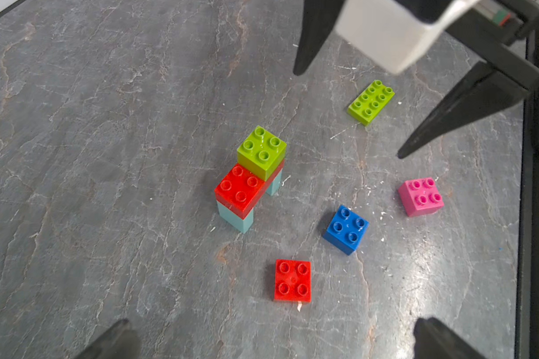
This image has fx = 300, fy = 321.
Comparing the blue brick at (346, 229) with the long lime brick at (376, 97), the object farther away from the gripper's fingertips is the long lime brick.
With respect to the pink brick at (420, 196), the fingertips show up on the left side of the frame.
Along the image's vertical axis, the long lime brick at (376, 97) is displaced from the pink brick at (420, 196) in this direction: up.
